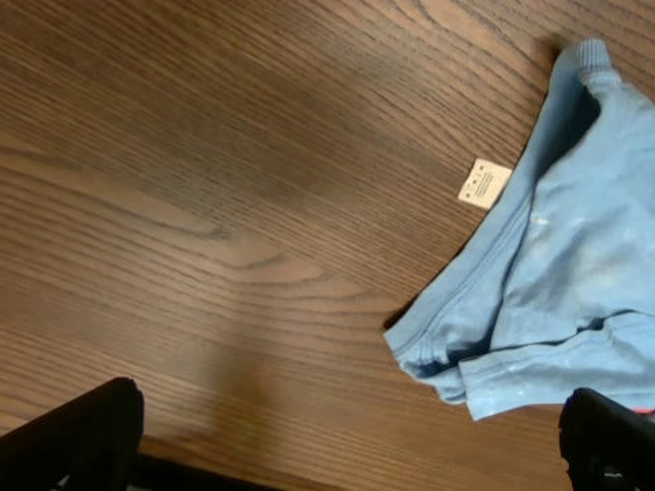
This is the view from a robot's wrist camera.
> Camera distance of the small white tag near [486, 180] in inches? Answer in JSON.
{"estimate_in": 10.1}
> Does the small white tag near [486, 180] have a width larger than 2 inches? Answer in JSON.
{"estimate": false}
